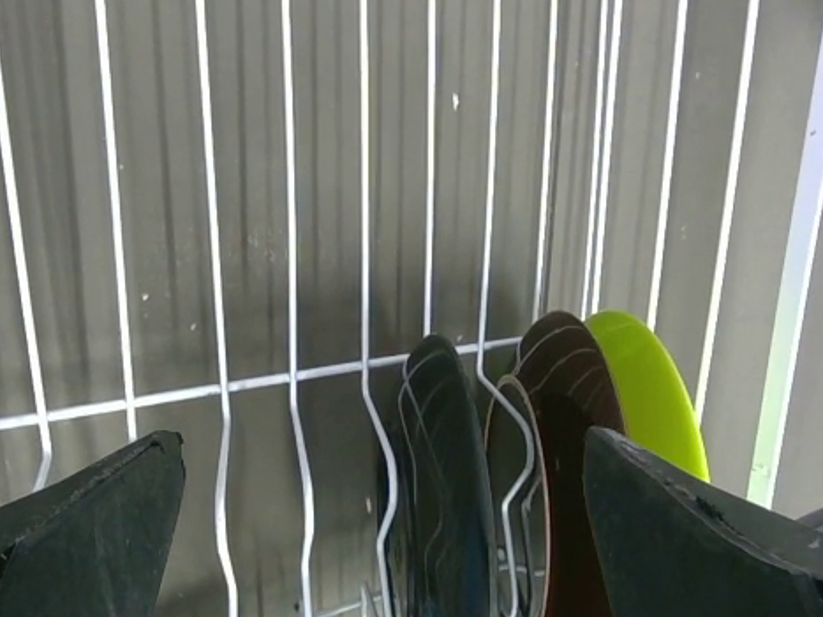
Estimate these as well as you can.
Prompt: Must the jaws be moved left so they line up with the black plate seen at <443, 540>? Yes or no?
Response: no

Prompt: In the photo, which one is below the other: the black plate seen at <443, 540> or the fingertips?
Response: the black plate seen at <443, 540>

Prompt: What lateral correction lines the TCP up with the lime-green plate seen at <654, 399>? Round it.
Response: right 10 cm

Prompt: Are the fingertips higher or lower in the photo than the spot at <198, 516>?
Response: higher

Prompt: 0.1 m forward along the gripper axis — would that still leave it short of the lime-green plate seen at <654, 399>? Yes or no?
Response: no

